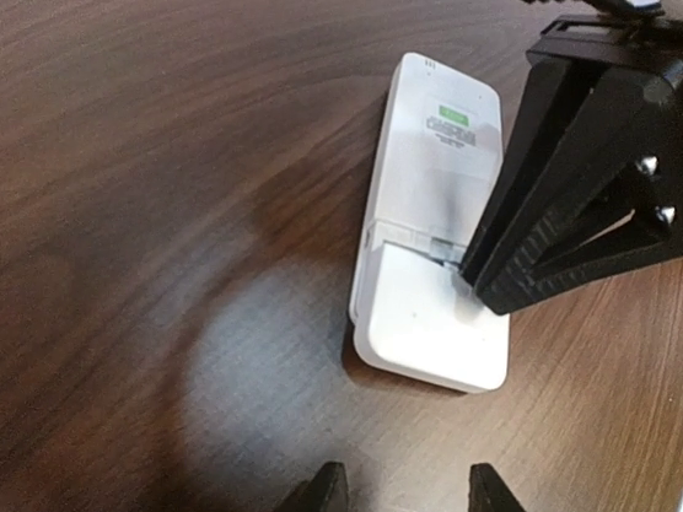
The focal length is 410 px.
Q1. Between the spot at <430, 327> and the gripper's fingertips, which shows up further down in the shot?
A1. The gripper's fingertips

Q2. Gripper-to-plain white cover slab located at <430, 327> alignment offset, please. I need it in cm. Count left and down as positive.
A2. [-0.7, -1.9]

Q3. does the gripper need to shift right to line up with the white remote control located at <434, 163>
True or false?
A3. True

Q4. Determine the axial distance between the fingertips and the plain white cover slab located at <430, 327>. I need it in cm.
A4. 4.3

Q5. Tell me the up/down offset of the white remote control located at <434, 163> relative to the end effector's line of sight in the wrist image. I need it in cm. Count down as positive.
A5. -5.8

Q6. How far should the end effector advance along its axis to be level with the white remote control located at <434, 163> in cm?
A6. 9.9

